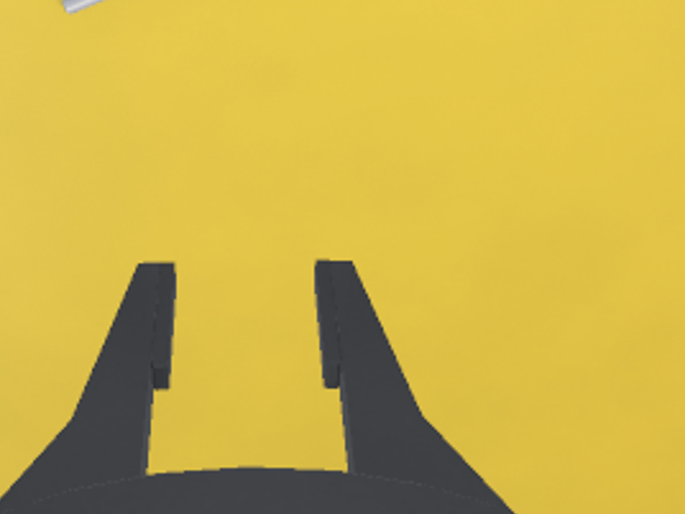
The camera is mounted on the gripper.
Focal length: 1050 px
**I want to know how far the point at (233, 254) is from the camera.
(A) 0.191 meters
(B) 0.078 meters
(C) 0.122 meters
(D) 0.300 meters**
D

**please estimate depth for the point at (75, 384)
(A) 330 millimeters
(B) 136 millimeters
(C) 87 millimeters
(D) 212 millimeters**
A

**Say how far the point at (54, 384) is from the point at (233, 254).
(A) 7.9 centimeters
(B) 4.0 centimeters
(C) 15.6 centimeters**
A

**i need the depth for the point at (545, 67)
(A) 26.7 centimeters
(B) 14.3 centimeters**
A

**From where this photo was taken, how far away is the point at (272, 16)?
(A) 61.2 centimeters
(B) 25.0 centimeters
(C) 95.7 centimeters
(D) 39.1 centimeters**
B

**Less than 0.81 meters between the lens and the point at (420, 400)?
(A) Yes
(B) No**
A

